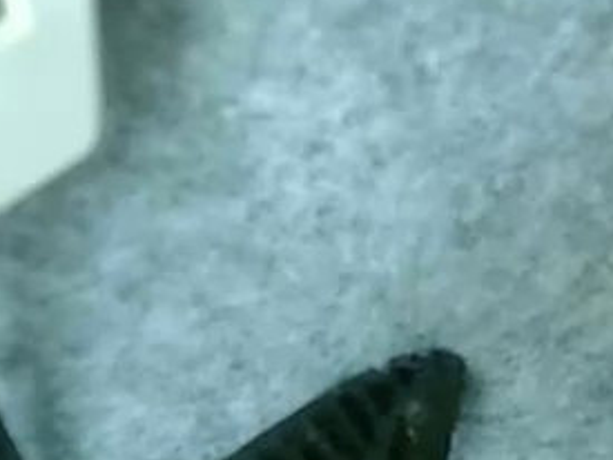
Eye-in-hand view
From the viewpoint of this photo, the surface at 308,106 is 8.6 centimetres away.
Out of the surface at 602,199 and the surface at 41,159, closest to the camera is the surface at 41,159.
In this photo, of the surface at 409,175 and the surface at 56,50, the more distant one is the surface at 409,175.
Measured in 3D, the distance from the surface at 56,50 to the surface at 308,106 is 2.5 centimetres.
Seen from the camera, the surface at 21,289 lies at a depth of 9.4 centimetres.
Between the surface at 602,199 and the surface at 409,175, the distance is 2.0 centimetres.
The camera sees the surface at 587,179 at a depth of 9.3 centimetres.
